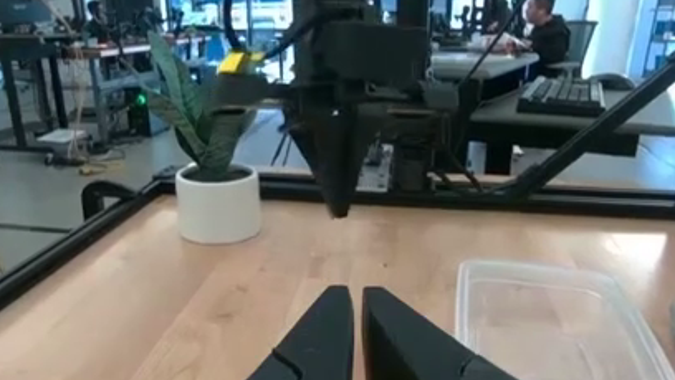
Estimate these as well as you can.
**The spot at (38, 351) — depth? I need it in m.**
0.397 meters

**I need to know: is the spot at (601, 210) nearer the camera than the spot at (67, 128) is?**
yes

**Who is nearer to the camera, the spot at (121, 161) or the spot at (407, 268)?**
the spot at (407, 268)

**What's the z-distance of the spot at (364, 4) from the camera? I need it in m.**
0.383 meters

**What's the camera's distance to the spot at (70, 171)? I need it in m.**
3.661 meters

